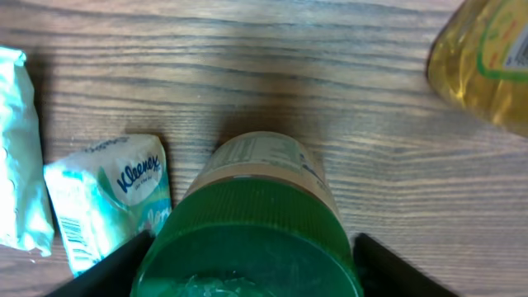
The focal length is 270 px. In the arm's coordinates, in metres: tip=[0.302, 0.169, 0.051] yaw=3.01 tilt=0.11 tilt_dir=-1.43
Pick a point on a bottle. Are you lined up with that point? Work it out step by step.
Bottle: pixel (248, 248)
Going straight down, the gripper lands at: (265, 176)
Error right in the picture ≈ -0.002 m
Error up in the picture ≈ 0.019 m (as if seen from straight overhead; perspective puts the point's pixel below the landing spot)
Picture right, in the arm's axes = (cos(yaw), sin(yaw)) = (cos(3.01), sin(3.01)) = (-0.991, 0.131)
Picture up, in the arm's axes = (-sin(yaw), cos(yaw)) = (-0.131, -0.991)
Move = error right × picture right + error up × picture up = -0.002 × (-0.991, 0.131) + 0.019 × (-0.131, -0.991) = (-0.001, -0.019) m
New position = tip + move = (0.302, 0.169) + (-0.001, -0.019) = (0.301, 0.150) m
Length of the move = √((-0.001)² + (-0.019)²) = 0.019 m
Lined up (within 0.02 m)? 0.019 < 0.02, so yes
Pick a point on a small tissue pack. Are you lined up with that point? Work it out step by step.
Small tissue pack: pixel (111, 198)
Going straight down, the gripper lands at: (265, 176)
Error right in the picture ≈ -0.060 m
Error up in the picture ≈ 0.010 m (as if seen from straight overhead; perspective puts the point's pixel below the landing spot)
Picture right, in the arm's axes = (cos(yaw), sin(yaw)) = (cos(3.01), sin(3.01)) = (-0.991, 0.131)
Picture up, in the arm's axes = (-sin(yaw), cos(yaw)) = (-0.131, -0.991)
Move = error right × picture right + error up × picture up = -0.060 × (-0.991, 0.131) + 0.010 × (-0.131, -0.991) = (0.058, -0.018) m
New position = tip + move = (0.302, 0.169) + (0.058, -0.018) = (0.360, 0.151) m
Length of the move = √(0.058² + (-0.018)²) = 0.061 m
Lined up (within 0.02 m)? 0.061 ≥ 0.02, so no
